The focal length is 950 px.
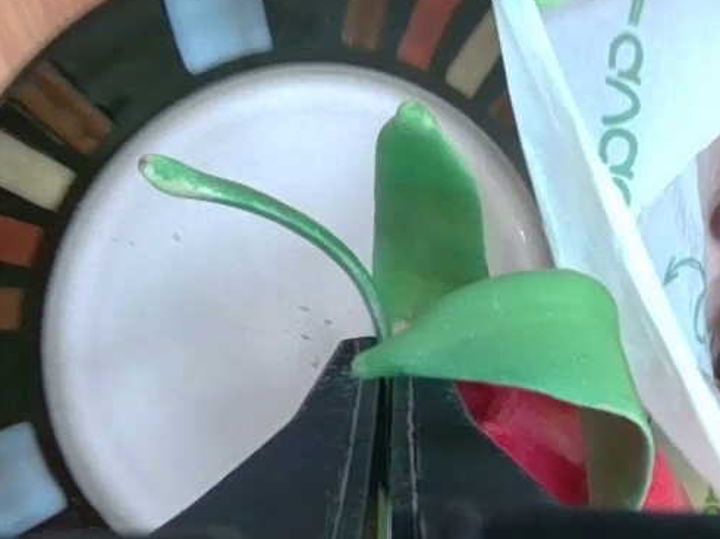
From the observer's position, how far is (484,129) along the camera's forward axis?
0.291 metres

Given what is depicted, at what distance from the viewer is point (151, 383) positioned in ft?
0.874

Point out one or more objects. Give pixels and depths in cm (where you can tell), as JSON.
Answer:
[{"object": "plate", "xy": [18, 325], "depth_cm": 24.6}, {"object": "dragon fruit", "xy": [525, 440]}]

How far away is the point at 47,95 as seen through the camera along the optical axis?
0.237 m

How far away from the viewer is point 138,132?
0.255 m

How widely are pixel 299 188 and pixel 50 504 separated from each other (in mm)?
110

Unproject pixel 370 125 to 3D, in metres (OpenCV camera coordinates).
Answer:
(0.003, -0.043, 0.283)

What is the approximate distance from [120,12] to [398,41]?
0.080m

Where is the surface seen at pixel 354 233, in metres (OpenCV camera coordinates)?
(-0.001, -0.011, 0.286)

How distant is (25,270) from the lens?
245 mm

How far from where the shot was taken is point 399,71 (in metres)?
0.280

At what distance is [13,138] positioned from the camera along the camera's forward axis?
23.5 centimetres

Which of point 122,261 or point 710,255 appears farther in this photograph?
point 710,255

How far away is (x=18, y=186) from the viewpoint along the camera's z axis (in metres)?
0.239

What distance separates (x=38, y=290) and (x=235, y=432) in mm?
70

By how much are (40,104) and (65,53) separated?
0.014 metres

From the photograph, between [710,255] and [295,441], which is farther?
[710,255]
